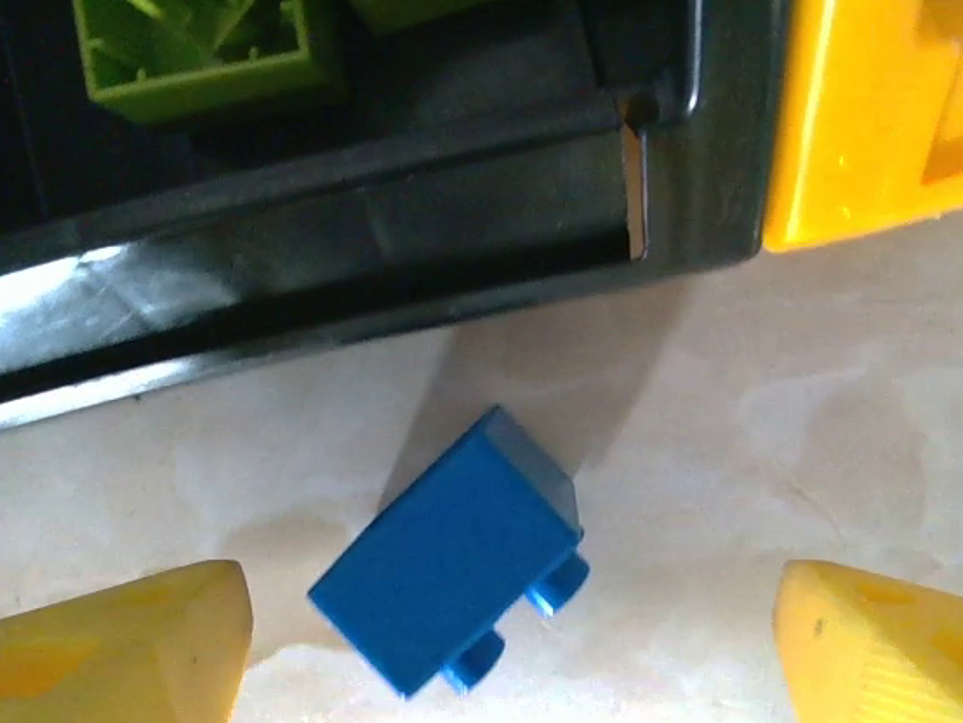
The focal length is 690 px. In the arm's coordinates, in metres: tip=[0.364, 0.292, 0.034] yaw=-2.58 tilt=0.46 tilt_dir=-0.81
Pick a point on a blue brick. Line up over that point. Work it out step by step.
Blue brick: at (484, 534)
Where the gripper would land: (514, 595)
Error right in the picture ≈ -0.004 m
Error up in the picture ≈ 0.011 m
Picture right, in the arm's axes = (cos(yaw), sin(yaw)) = (cos(-2.58), sin(-2.58)) = (-0.846, -0.533)
Picture up, in the arm's axes = (-sin(yaw), cos(yaw)) = (0.533, -0.846)
Move = error right * picture right + error up * picture up = -0.004 * (-0.846, -0.533) + 0.011 * (0.533, -0.846) = (0.009, -0.007) m
Target = tip + move = (0.364, 0.292) + (0.009, -0.007) = (0.373, 0.285) m
Length of the move = sqrt(0.009^2 + (-0.007)^2) = 0.011 m
Already lined up (within 0.02 m)? 0.011 < 0.02, so yes
